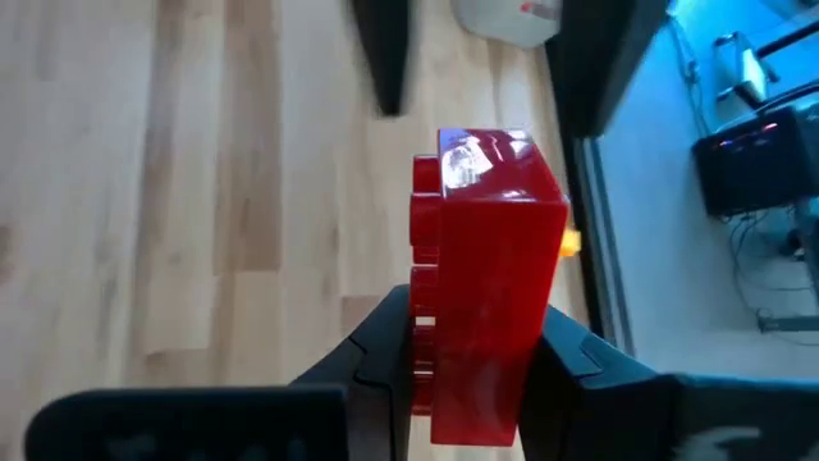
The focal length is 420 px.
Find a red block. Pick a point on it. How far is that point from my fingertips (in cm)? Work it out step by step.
Where the fingertips would meet: at (456, 302), depth: about 10.9 cm
Red block: at (485, 272), depth: about 6.8 cm
Ahead = object depth - fingertip depth = 6.8 - 10.9 = -4.1 cm
Right of the fingertips: about 0.1 cm
Down from the fingertips: about -1.2 cm
Distance = sqrt(ahead^2 + right^2 + down^2) = sqrt((-4.1)^2 + 0.1^2 + (-1.2)^2) = 4.3 cm
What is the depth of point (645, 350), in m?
1.89
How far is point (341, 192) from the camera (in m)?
0.33
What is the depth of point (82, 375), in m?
0.23
